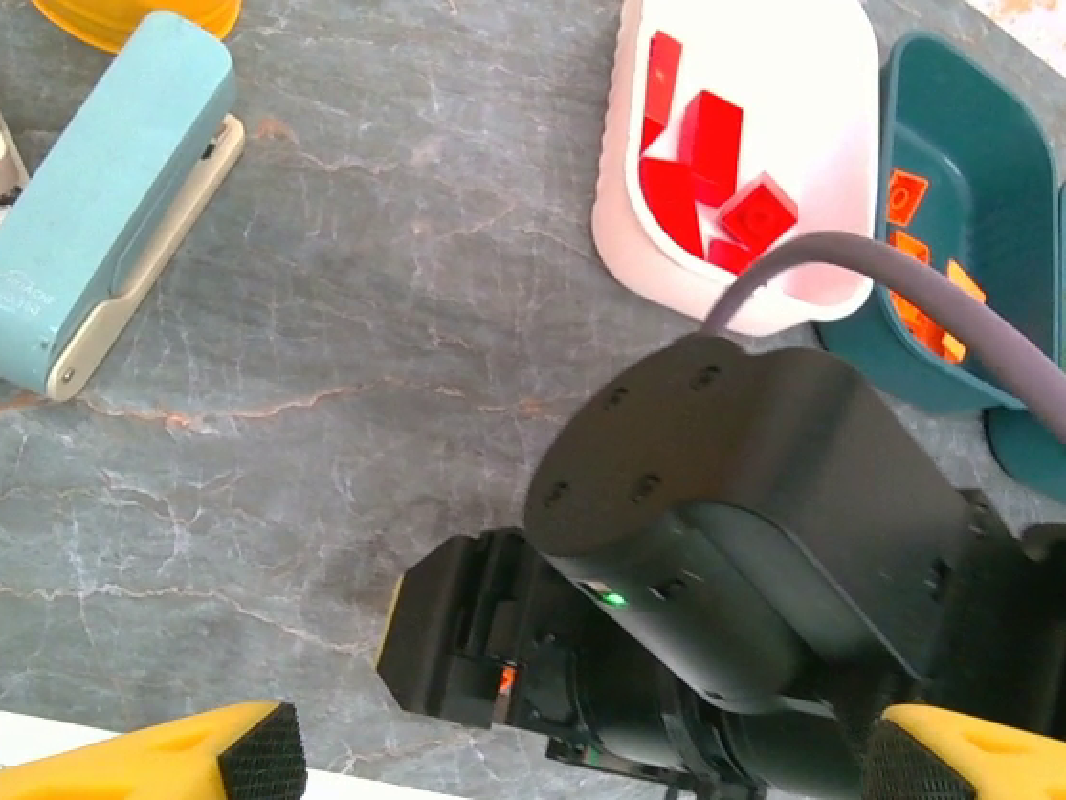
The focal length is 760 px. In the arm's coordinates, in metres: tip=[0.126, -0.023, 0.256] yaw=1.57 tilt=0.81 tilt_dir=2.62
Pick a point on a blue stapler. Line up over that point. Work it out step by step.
Blue stapler: pixel (110, 205)
Going straight down, the gripper lands at: (314, 670)
Offset right in the picture ≈ -0.089 m
Offset up in the picture ≈ 0.165 m
Picture right, in the arm's axes = (cos(yaw), sin(yaw)) = (cos(1.57), sin(1.57)) = (0.001, 1.000)
Picture up, in the arm's axes = (-sin(yaw), cos(yaw)) = (-1.000, 0.001)
Move = offset right × picture right + offset up × picture up = -0.089 × (0.001, 1.000) + 0.165 × (-1.000, 0.001) = (-0.165, -0.089) m
Target = tip + move = (0.126, -0.023) + (-0.165, -0.089) = (-0.039, -0.112) m
Length of the move = √((-0.165)² + (-0.089)²) = 0.187 m
Lined up before moving (within 0.02 m)? 0.187 ≥ 0.02, so no
